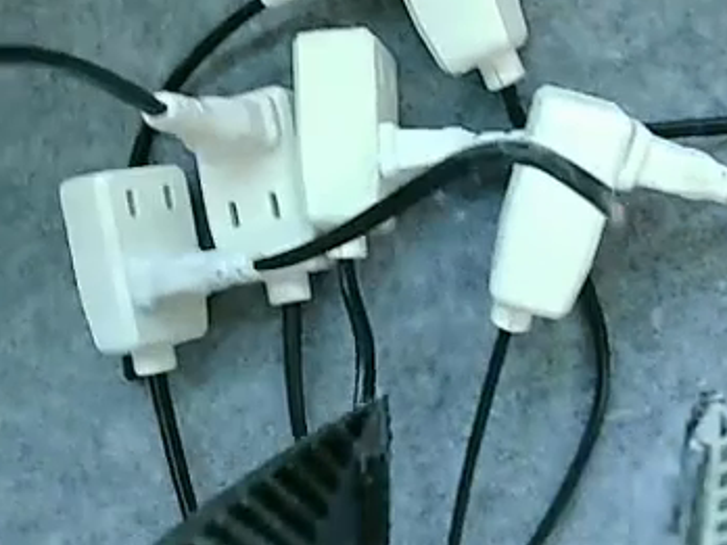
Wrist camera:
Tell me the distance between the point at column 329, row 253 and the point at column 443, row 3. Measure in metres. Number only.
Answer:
0.066
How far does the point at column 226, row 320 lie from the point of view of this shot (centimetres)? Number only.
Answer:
27.1
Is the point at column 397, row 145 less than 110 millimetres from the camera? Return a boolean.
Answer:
False
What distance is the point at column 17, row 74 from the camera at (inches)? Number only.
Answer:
11.3
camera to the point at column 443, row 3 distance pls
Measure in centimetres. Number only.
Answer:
22.1
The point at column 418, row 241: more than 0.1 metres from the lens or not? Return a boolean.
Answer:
True
